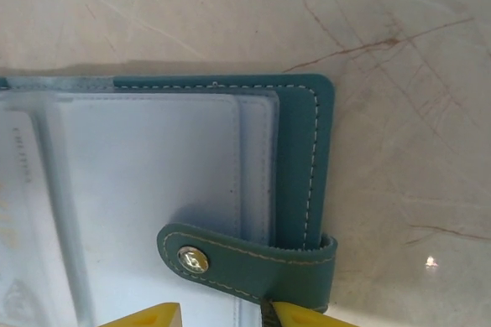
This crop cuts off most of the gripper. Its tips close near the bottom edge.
Looking through the wrist camera, do I go up or down to face the snap strap @ [248, 265] head-on? Up
